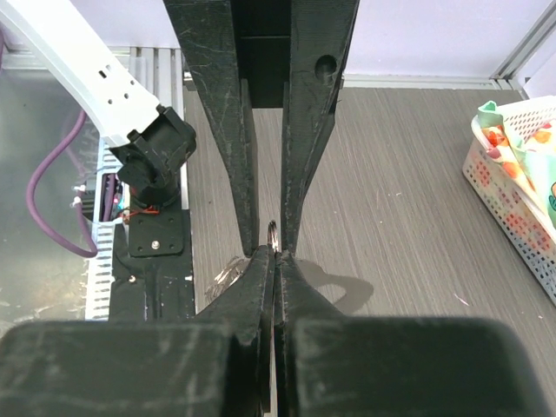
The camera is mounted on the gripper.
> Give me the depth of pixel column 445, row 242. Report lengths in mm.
579 mm
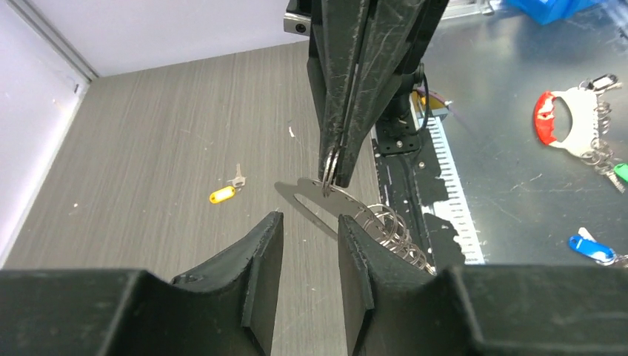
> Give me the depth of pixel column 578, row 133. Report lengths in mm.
515 mm
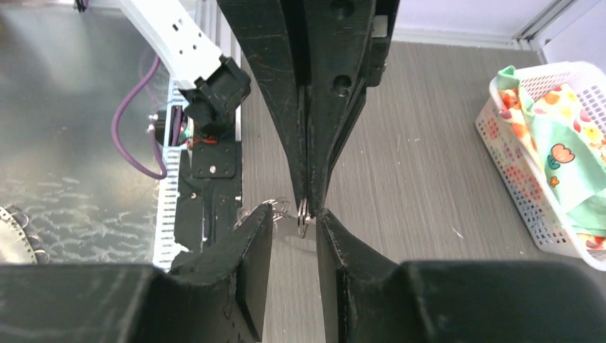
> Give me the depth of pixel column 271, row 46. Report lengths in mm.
116 mm
